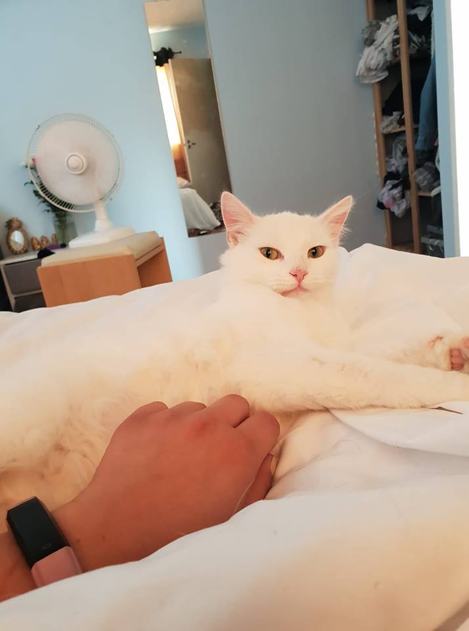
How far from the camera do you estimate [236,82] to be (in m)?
3.45

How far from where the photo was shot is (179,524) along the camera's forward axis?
448 mm

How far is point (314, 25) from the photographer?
3422 mm

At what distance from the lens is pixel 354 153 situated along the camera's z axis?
3.73 meters

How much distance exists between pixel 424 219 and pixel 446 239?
1.25m

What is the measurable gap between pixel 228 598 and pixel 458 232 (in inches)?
101

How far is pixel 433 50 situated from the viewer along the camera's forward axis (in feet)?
8.55

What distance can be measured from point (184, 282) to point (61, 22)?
124 inches

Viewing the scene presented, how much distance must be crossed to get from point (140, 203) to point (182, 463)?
353 cm

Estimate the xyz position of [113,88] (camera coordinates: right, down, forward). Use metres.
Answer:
(-1.04, -1.95, 3.43)

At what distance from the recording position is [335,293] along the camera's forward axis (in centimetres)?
109

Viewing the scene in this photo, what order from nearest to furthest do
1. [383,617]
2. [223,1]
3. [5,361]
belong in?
[383,617], [5,361], [223,1]

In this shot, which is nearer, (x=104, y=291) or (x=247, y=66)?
(x=104, y=291)

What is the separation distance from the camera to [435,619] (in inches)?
11.3

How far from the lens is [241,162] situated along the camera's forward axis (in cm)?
362

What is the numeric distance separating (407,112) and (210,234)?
1920 mm

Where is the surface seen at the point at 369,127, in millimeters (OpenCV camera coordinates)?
(1252, -1740, 3705)

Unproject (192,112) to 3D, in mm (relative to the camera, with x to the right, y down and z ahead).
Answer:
(-364, -1767, 3482)

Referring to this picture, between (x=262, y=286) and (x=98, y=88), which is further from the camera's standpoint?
(x=98, y=88)

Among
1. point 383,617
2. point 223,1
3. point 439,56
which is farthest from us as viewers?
point 223,1

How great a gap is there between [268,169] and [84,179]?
1710 mm

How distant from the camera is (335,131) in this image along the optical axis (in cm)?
367
